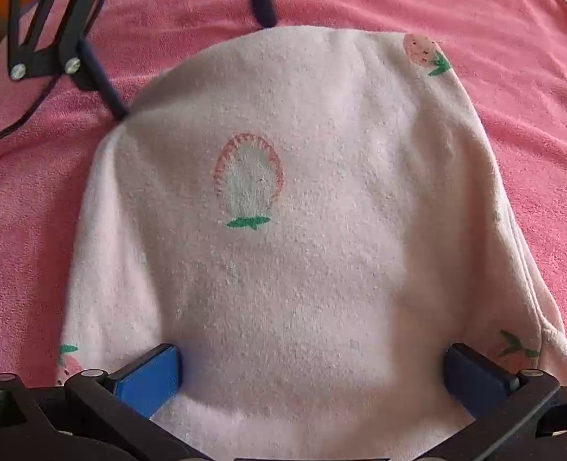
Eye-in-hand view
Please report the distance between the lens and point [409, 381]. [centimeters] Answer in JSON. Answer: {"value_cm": 12}
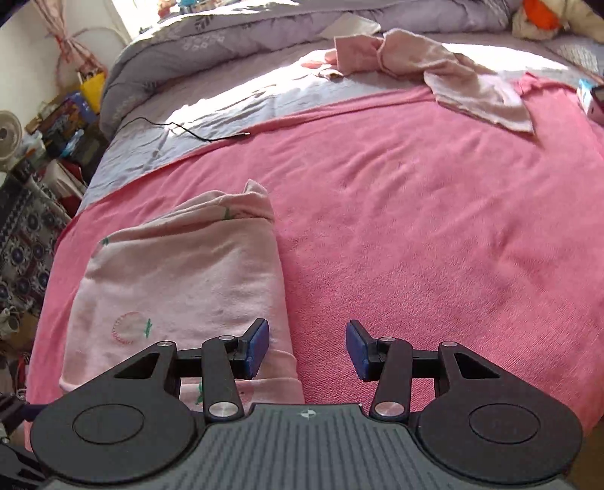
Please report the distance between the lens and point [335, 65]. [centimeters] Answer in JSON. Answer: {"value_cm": 49}
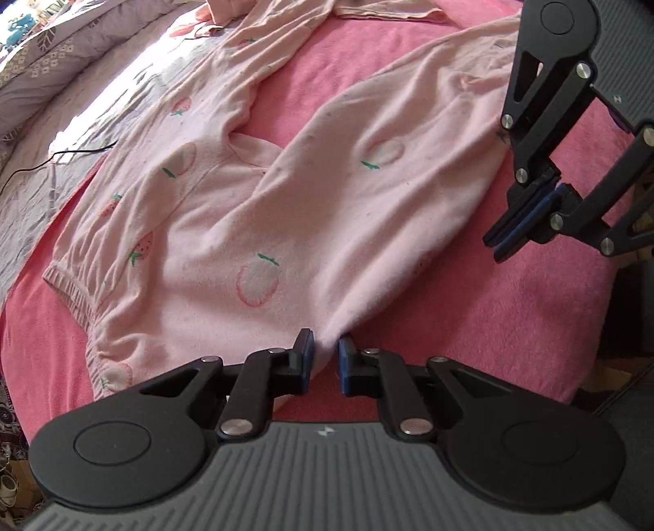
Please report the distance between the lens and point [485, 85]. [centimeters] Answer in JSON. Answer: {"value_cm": 21}
